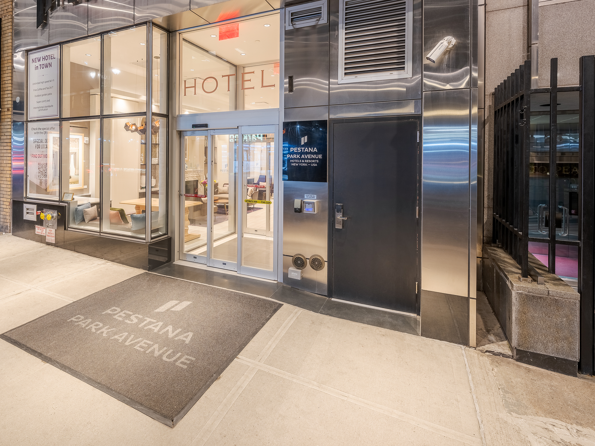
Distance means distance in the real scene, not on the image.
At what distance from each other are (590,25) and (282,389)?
5367mm

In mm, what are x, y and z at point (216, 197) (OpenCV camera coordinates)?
(-1532, -463, 6189)

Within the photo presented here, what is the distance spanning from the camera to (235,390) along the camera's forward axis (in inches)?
115

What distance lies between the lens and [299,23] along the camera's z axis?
4.98 meters

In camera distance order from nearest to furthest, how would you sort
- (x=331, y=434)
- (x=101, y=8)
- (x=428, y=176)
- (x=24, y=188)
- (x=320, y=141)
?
1. (x=331, y=434)
2. (x=428, y=176)
3. (x=320, y=141)
4. (x=101, y=8)
5. (x=24, y=188)

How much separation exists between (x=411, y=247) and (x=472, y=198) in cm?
93

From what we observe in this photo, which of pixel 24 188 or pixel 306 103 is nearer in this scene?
pixel 306 103

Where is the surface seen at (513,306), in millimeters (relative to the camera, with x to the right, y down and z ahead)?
(2059, 814, 3655)

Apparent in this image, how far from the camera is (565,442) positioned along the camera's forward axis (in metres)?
2.68

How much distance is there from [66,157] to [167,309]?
4.87 m

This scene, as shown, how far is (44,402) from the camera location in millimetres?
2505

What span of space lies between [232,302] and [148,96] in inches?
154

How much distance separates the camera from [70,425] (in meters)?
2.32

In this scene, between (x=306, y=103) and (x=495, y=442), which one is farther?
(x=306, y=103)

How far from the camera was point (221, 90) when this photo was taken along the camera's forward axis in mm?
7008

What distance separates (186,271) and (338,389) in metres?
3.75

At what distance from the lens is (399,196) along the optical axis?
462 cm

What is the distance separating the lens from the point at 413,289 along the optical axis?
15.3 feet

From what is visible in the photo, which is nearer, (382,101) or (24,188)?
(382,101)

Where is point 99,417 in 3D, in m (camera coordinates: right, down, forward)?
(-1.51, 1.48, 2.43)

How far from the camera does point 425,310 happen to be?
4201 mm

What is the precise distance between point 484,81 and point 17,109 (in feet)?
30.5

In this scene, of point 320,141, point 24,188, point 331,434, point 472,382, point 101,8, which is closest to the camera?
point 331,434
